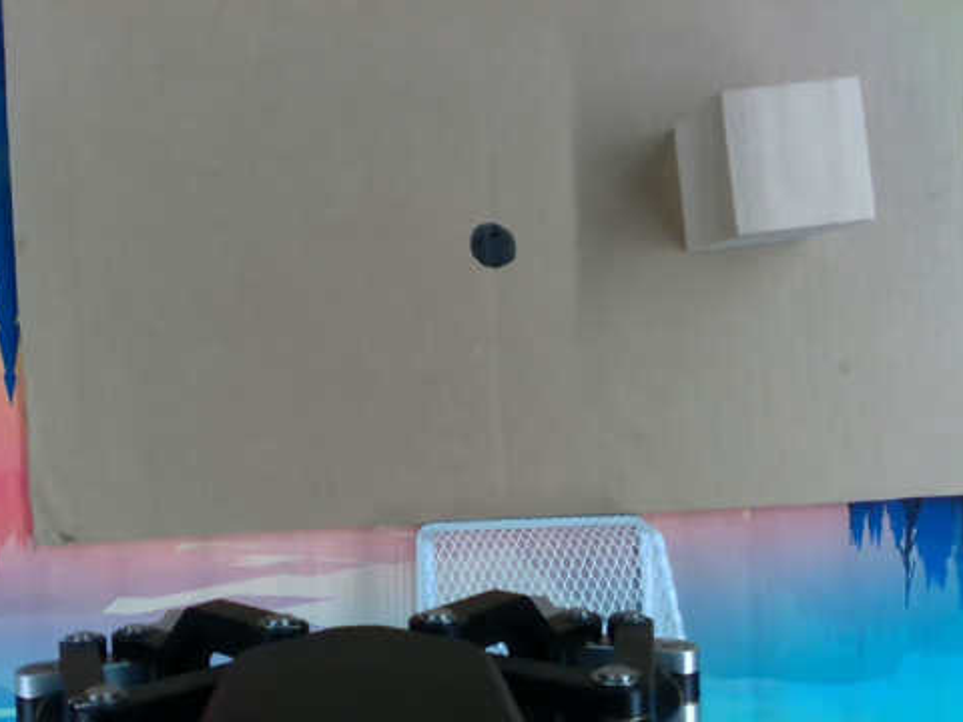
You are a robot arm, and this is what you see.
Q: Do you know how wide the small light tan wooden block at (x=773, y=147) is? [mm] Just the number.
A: 82
